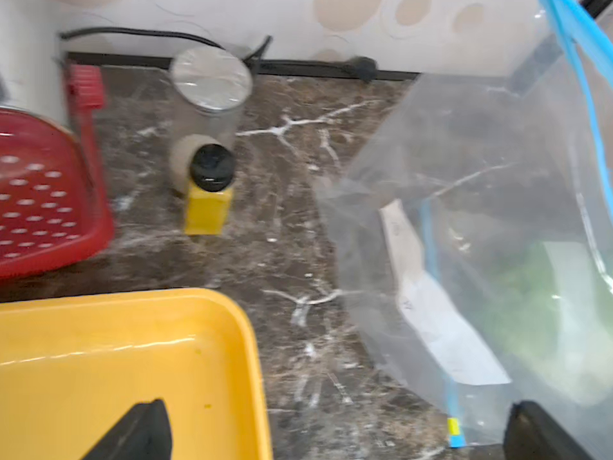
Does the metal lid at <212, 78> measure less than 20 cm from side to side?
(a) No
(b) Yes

(b)

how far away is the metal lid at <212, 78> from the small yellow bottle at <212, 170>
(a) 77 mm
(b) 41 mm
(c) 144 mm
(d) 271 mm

(a)

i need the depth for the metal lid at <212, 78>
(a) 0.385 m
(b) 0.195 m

(a)

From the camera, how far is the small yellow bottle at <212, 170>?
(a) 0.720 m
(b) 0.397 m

(b)

